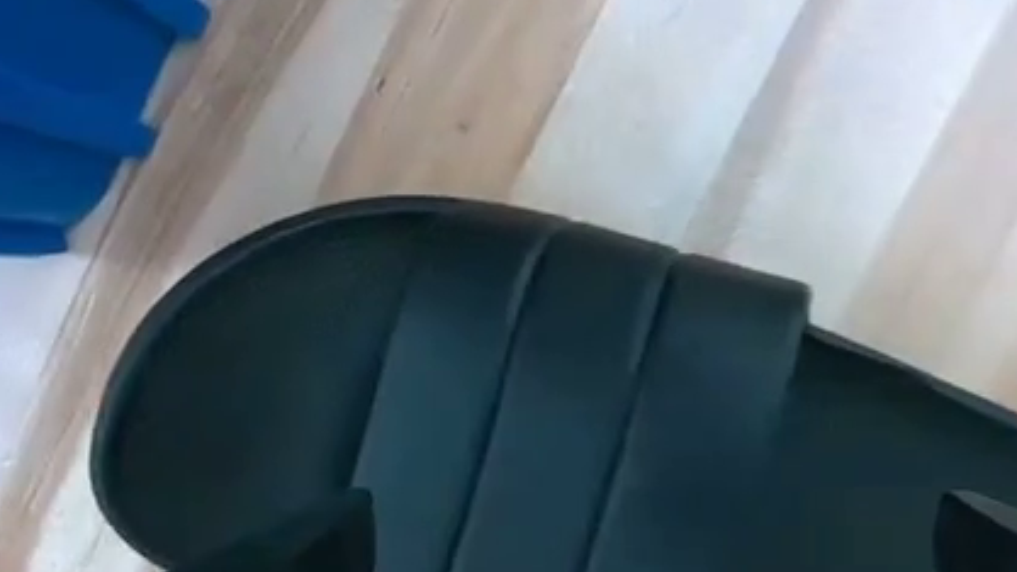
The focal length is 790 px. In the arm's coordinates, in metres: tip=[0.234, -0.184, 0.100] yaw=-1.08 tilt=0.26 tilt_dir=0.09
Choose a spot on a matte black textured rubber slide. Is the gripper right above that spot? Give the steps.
Matte black textured rubber slide: at (655, 466)
Where the gripper would land: (620, 466)
Gap right in the image ≈ 0.007 m
Gap up in the image ≈ 0.000 m
Image right, in the arm's axes = (cos(yaw), sin(yaw)) = (cos(-1.08), sin(-1.08)) = (0.471, -0.882)
Image up, in the arm's axes = (-sin(yaw), cos(yaw)) = (0.882, 0.471)
Move = gap right · image right + gap up · image up = 0.007 · (0.471, -0.882) + 0.000 · (0.882, 0.471) = (0.003, -0.006) m
Target = tip + move = (0.234, -0.184) + (0.003, -0.006) = (0.237, -0.190) m
Distance to move = √(0.003² + (-0.006)²) = 0.007 m
Lined up (within 0.02 m)? 0.007 < 0.02, so yes
